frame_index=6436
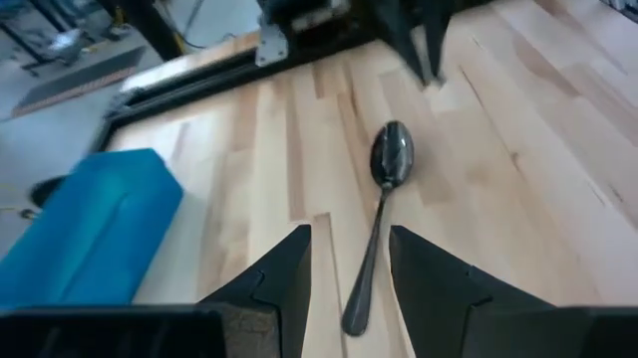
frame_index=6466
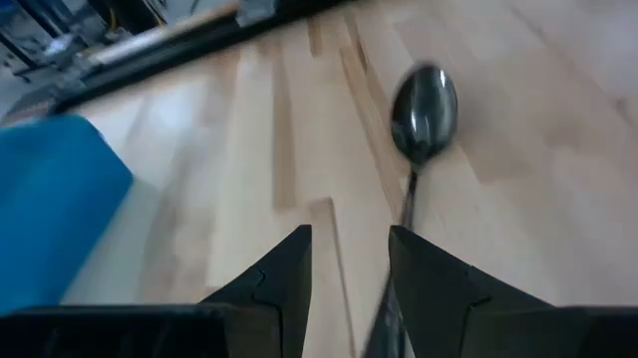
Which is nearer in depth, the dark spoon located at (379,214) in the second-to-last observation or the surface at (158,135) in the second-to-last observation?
The closer one is the dark spoon located at (379,214) in the second-to-last observation.

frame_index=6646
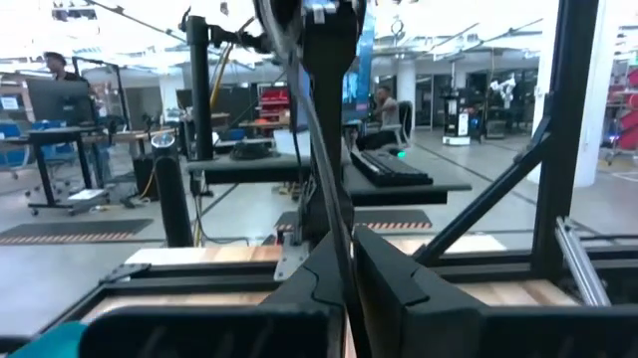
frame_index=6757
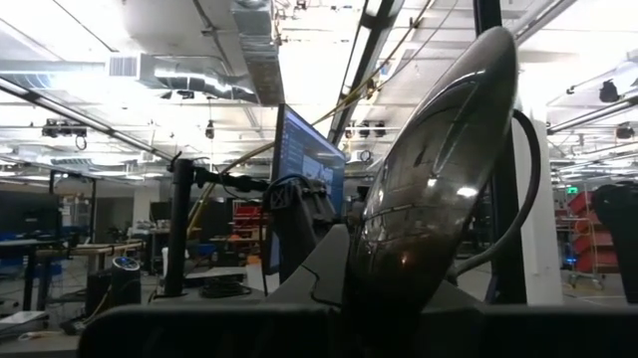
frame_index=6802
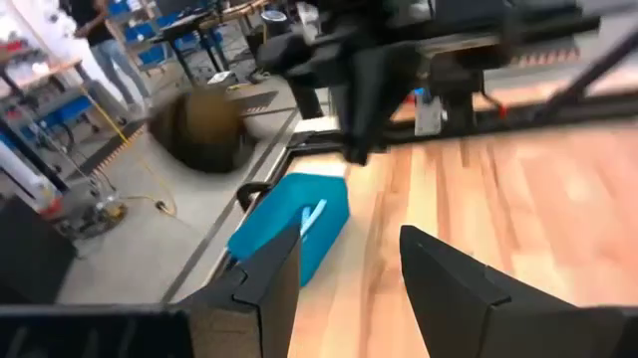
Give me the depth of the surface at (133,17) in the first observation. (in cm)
It's roughly 153.0 centimeters from the lens.

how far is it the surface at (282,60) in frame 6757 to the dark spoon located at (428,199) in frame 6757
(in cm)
Roughly 386.8 centimeters.

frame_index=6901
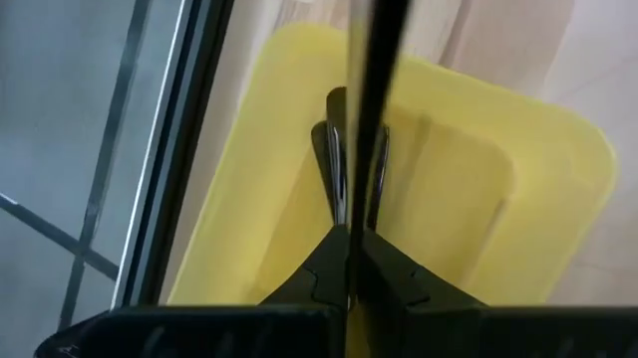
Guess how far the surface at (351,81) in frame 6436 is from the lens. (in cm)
The depth is 43.6 centimeters.

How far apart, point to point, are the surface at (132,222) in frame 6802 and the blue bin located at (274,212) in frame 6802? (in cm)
It comes to 232.8 centimeters.

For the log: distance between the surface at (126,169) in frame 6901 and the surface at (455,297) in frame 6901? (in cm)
Somewhere around 152.0 centimeters.

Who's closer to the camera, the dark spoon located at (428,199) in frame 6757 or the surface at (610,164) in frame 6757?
That would be the dark spoon located at (428,199) in frame 6757.

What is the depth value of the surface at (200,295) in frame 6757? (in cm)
It's about 90.3 centimeters away.

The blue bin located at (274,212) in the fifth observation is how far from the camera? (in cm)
Close to 55.8 centimeters.

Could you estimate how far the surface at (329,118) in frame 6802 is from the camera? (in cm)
Looks like 83.4 centimeters.

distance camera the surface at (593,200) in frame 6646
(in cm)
Estimated at 324.7 centimeters.

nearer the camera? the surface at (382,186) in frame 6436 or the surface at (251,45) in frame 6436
That would be the surface at (382,186) in frame 6436.

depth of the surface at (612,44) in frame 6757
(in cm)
Maybe 325.8 centimeters.

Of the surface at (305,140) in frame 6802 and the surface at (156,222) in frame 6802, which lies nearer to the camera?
Going with the surface at (305,140) in frame 6802.

